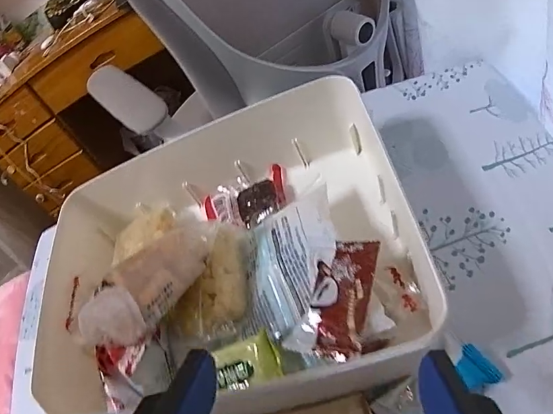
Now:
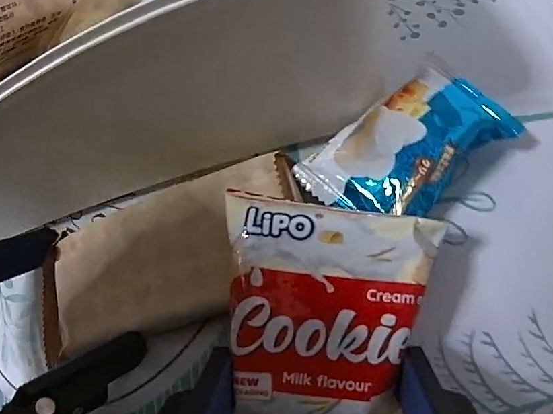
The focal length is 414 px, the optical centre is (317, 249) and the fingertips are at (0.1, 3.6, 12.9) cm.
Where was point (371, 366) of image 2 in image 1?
out of view
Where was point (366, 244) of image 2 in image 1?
out of view
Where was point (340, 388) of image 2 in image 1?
out of view
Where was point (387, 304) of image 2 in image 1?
out of view
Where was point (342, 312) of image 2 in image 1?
out of view
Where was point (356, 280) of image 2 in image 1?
out of view
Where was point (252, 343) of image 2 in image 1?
out of view
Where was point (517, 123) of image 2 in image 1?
[504, 369]
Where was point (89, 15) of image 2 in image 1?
[224, 281]
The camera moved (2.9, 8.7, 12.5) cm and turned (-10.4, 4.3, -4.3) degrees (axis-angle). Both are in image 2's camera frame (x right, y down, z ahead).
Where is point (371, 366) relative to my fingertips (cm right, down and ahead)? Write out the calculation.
Same point in image 1: out of view, so can't triangulate
Depth ~ 11.0 cm
Right of the camera = (x - centre x) * depth / focal length = (371 - 317) * 11.0 / 414 = 1.4 cm
Down from the camera = (y - centre y) * depth / focal length = (366 - 249) * 11.0 / 414 = 3.1 cm
From the fingertips = (right, down, depth) - fingertips = (1.4, 3.1, 11.0) - (0.1, 3.6, 12.9) = (1.3, -0.5, -1.9) cm
Between the fingers? yes
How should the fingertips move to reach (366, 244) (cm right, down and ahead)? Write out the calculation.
Same point in image 1: out of view, so can't triangulate
Depth ~ 11.5 cm
Right of the camera = (x - centre x) * depth / focal length = (366 - 317) * 11.5 / 414 = 1.4 cm
Down from the camera = (y - centre y) * depth / focal length = (244 - 249) * 11.5 / 414 = -0.1 cm
From the fingertips = (right, down, depth) - fingertips = (1.4, -0.1, 11.5) - (0.1, 3.6, 12.9) = (1.3, -3.7, -1.4) cm
Between the fingers? no
